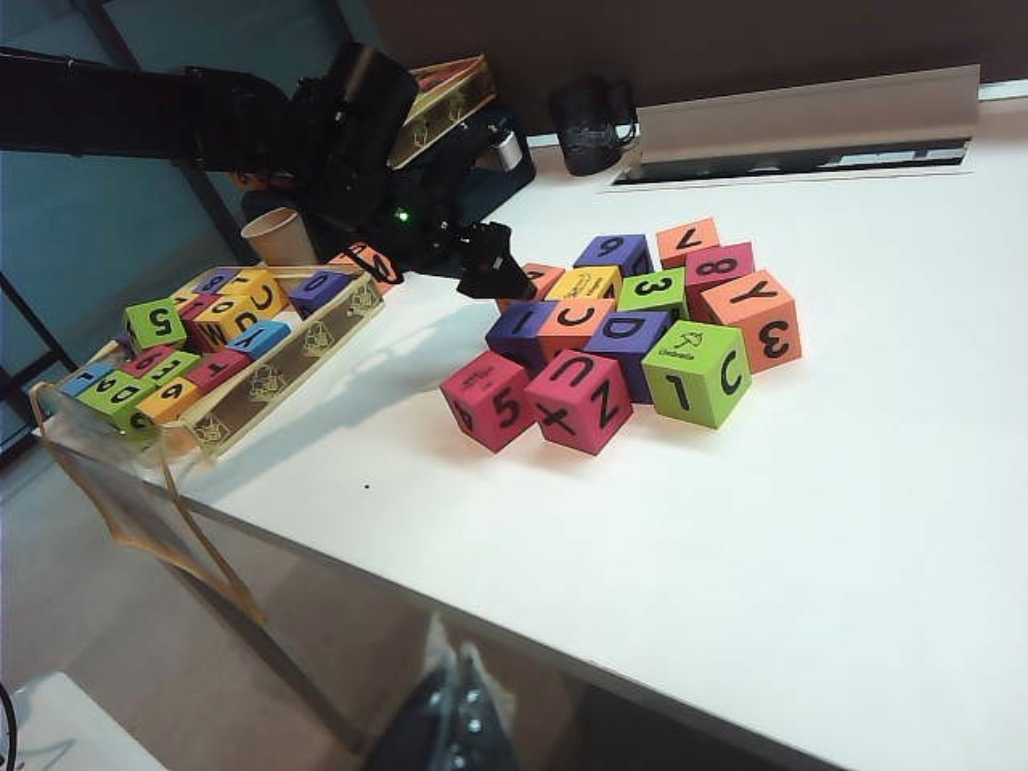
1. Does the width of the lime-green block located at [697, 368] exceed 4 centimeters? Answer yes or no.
yes
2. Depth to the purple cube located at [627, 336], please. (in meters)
approximately 0.54 meters
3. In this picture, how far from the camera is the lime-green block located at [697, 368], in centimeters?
approximately 48 centimeters
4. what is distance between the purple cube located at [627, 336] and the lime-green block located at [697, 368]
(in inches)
approximately 3 inches
